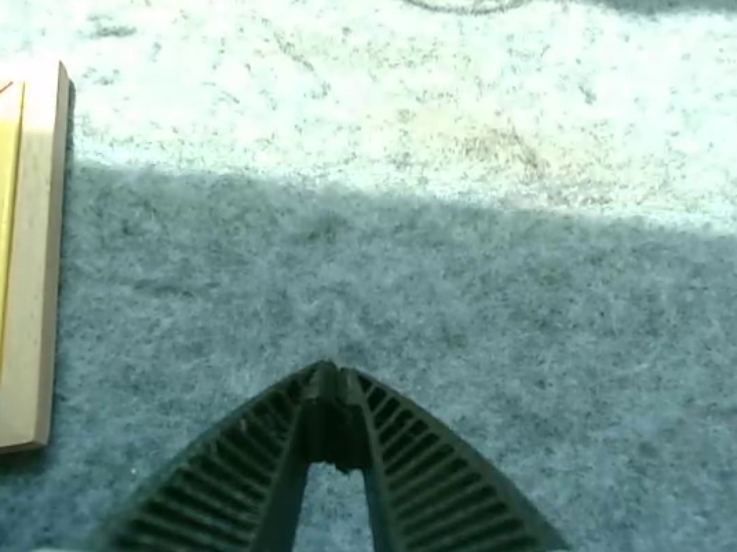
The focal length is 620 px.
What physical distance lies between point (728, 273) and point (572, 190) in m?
0.050

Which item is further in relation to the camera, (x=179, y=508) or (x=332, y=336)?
(x=332, y=336)

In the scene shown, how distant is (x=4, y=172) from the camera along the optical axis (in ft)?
0.581

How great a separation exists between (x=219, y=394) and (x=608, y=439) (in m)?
0.102

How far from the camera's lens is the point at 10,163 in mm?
178

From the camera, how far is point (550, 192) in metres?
0.192

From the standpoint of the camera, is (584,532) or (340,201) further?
(340,201)

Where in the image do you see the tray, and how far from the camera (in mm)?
[37, 278], 166 mm

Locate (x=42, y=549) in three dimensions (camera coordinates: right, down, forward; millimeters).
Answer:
(-76, 64, 148)

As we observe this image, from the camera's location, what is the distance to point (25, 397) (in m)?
0.154

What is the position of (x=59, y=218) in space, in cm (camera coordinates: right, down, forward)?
(-8.8, -1.7, 17.9)

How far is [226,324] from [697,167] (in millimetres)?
154

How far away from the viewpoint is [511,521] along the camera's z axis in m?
0.085

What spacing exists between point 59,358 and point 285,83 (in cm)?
10.8

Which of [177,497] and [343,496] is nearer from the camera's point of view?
[177,497]

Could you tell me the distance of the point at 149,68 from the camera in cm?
20.6

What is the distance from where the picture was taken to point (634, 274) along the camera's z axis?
0.181 meters

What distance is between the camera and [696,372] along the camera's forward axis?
0.169m
